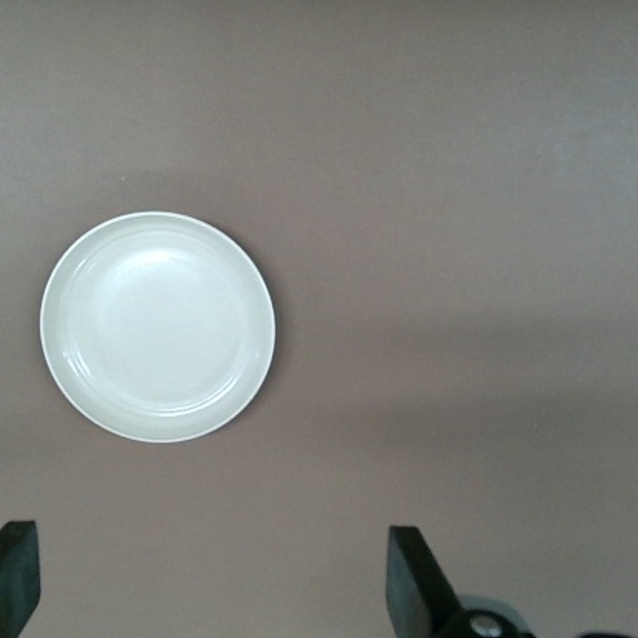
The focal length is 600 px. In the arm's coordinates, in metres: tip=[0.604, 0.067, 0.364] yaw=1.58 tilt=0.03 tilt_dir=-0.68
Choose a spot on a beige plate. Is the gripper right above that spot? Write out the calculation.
Beige plate: at (157, 328)
Spot straight below the gripper: (249, 333)
Gap right in the image ≈ -0.081 m
Gap up in the image ≈ 0.004 m
Image right, in the arm's axes = (cos(yaw), sin(yaw)) = (cos(1.58), sin(1.58)) = (-0.009, 1.000)
Image up, in the arm's axes = (-sin(yaw), cos(yaw)) = (-1.000, -0.009)
Move = gap right × image right + gap up × image up = -0.081 × (-0.009, 1.000) + 0.004 × (-1.000, -0.009) = (-0.003, -0.081) m
Goal = tip + move = (0.604, 0.067) + (-0.003, -0.081) = (0.601, -0.014) m
Length of the move = √((-0.003)² + (-0.081)²) = 0.081 m
Lined up (within 0.02 m)? 0.081 ≥ 0.02, so no
